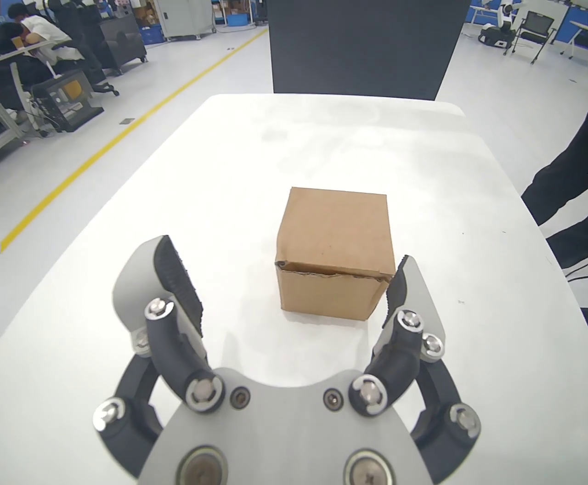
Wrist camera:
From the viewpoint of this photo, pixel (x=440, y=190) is 30.4 cm away.
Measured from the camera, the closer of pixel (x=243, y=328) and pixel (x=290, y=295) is pixel (x=290, y=295).
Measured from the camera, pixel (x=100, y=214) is 30.9 cm away.
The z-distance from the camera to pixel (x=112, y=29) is 278.2 cm.
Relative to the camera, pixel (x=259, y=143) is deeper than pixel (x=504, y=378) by 23.5 cm.
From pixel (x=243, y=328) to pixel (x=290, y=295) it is 6.4 cm.
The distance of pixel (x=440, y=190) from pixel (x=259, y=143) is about 30.5 cm.
